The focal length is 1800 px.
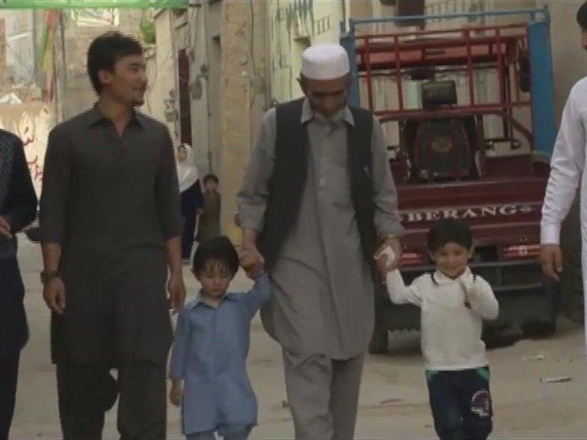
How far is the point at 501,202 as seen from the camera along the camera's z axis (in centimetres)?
1302

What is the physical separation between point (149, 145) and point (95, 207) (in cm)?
31

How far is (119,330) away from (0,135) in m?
0.86

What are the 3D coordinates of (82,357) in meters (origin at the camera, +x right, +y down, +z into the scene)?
(-0.76, 0.50, 6.52)

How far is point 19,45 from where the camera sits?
60024mm

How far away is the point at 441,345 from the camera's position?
24.1 feet

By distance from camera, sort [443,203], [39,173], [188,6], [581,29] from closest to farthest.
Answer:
[581,29] < [443,203] < [188,6] < [39,173]

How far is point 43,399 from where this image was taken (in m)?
11.2

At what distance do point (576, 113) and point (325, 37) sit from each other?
15.9 m

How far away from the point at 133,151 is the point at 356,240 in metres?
0.91

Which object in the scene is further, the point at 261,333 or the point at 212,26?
the point at 212,26

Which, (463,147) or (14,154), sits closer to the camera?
(14,154)

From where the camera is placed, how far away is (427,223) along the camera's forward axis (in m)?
12.9

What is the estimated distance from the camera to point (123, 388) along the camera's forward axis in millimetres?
6542

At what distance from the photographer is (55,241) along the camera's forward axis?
642 cm

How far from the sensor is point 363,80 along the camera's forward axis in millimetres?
15133

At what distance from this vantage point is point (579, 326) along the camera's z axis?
47.2 ft

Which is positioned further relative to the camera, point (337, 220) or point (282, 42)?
point (282, 42)

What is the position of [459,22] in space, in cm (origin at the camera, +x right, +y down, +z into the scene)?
(162, -193, 1756)

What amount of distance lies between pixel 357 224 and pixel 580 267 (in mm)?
8132

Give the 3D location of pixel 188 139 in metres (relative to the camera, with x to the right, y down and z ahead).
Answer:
(-2.07, -1.57, 35.38)

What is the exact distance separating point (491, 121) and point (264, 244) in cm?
955

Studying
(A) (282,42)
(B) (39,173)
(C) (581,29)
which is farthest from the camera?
(B) (39,173)
